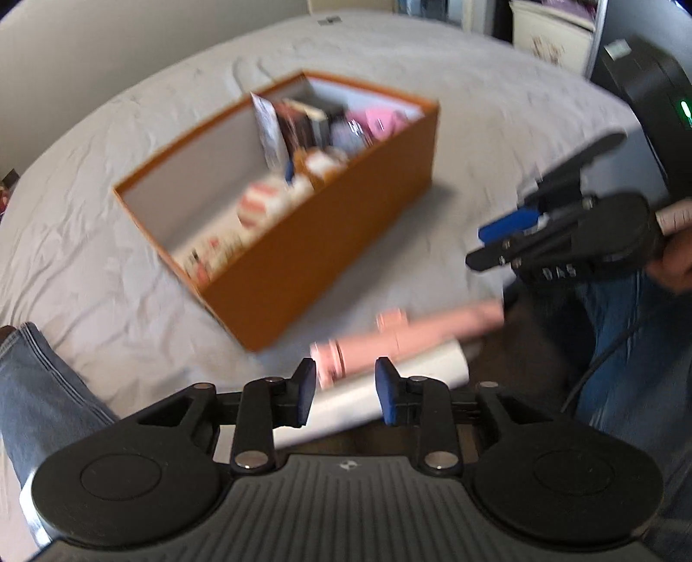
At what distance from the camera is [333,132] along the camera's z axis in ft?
1.218

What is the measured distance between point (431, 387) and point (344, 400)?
0.125m

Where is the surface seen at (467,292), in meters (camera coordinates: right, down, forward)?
(0.119, 0.006, 0.302)

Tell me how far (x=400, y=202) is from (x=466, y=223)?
82 mm

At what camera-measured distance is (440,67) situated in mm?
609

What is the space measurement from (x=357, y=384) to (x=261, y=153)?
352 millimetres

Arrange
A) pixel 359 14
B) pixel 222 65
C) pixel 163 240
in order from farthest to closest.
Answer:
pixel 359 14
pixel 222 65
pixel 163 240

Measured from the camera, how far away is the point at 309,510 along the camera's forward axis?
4.5cm

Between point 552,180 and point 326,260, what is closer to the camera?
point 552,180

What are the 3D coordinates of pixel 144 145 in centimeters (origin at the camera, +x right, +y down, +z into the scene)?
(-43.8, -30.1, 53.1)

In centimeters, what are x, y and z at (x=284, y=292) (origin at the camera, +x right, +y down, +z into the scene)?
(-5.3, 0.5, 25.9)

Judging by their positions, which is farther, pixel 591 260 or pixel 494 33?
pixel 494 33

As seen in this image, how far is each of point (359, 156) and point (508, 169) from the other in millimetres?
281

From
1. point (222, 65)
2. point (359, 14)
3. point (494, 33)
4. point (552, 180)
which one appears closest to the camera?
point (552, 180)

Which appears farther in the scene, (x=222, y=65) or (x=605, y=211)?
(x=222, y=65)

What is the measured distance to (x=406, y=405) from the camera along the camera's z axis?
0.094 m

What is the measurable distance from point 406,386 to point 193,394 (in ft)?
0.222

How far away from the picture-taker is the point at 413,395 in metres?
0.097

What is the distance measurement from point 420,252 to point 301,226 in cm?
15.1

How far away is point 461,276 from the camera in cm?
31.2

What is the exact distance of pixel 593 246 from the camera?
0.107m

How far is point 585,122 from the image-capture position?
0.469m

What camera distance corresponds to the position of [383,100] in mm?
327
